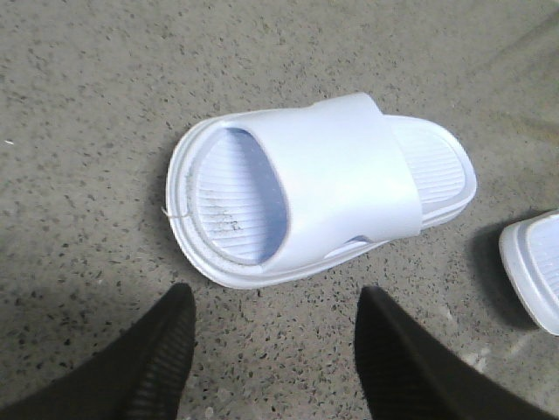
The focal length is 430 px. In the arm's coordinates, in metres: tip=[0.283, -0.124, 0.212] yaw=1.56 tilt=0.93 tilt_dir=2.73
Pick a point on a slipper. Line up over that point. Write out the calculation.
Slipper: at (280, 194)
Where the gripper would land: (166, 352)
Gap right in the image ≈ 0.034 m
Gap up in the image ≈ 0.071 m
Image right, in the arm's axes = (cos(yaw), sin(yaw)) = (cos(1.56), sin(1.56)) = (0.011, 1.000)
Image up, in the arm's axes = (-sin(yaw), cos(yaw)) = (-1.000, 0.011)
Move = gap right × image right + gap up × image up = 0.034 × (0.011, 1.000) + 0.071 × (-1.000, 0.011) = (-0.071, 0.035) m
New position = tip + move = (0.283, -0.124) + (-0.071, 0.035) = (0.212, -0.089) m
Length of the move = √((-0.071)² + 0.035²) = 0.079 m
Lined up before moving (within 0.02 m)? 0.079 ≥ 0.02, so no
